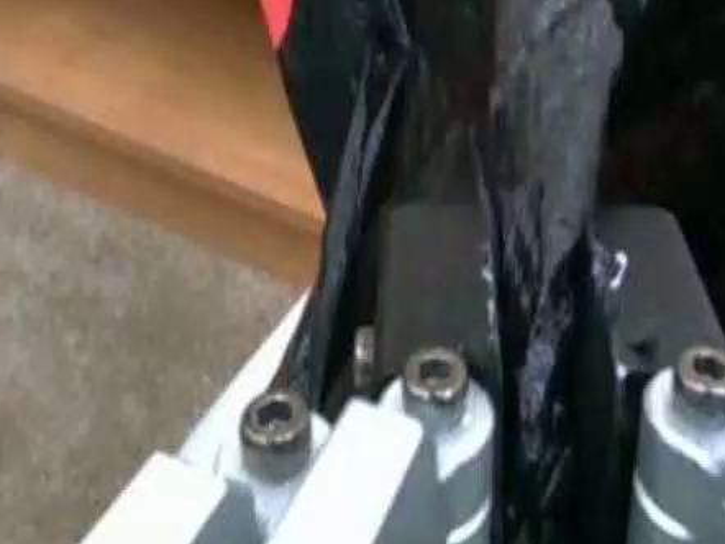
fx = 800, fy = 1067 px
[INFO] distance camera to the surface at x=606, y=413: 92 mm.
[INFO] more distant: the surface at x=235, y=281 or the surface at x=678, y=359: The surface at x=235, y=281.
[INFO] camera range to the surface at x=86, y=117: 584 mm.
